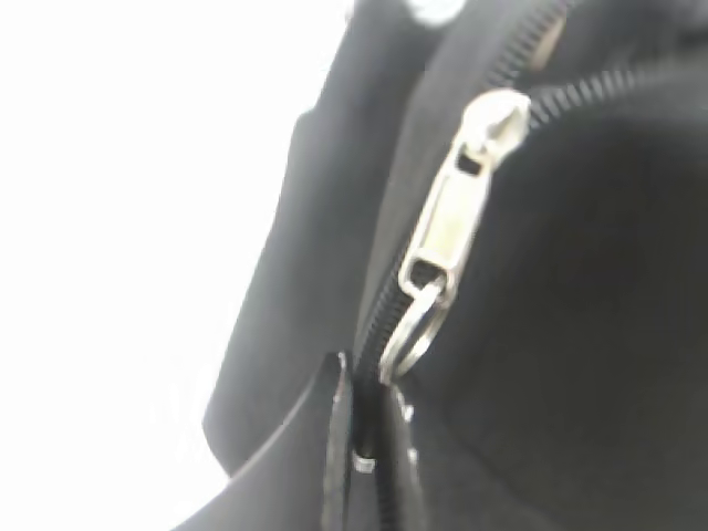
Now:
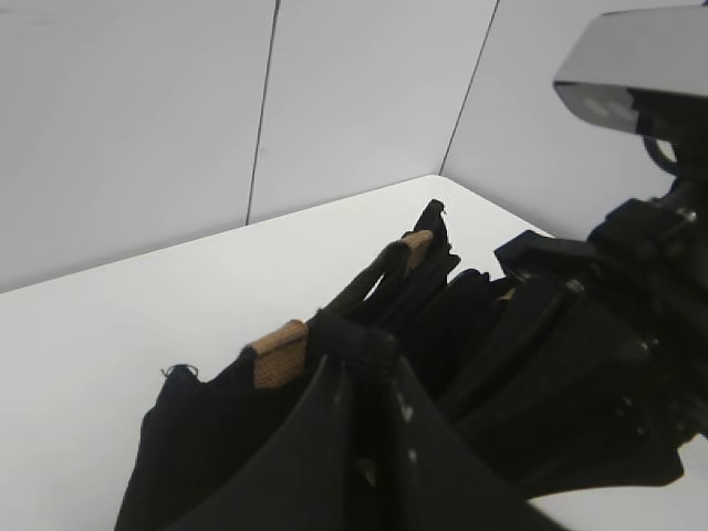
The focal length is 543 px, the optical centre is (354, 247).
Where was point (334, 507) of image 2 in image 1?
on the gripper
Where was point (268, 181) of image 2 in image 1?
out of view
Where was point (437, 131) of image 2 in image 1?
out of view
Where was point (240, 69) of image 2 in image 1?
out of view
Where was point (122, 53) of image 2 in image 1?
out of view
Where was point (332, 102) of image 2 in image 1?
out of view
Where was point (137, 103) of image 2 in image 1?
out of view
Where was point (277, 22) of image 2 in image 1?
out of view
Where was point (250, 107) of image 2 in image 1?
out of view
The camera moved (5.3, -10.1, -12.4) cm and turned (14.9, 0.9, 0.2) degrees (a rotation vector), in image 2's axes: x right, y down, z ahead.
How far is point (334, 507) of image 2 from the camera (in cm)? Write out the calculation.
Match in image 1: it moves with the camera, so can't triangulate
Estimated depth ≈ 6.6 cm
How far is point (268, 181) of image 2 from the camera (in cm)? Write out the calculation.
Match in image 1: out of view, so can't triangulate
Estimated depth ≈ 65.3 cm
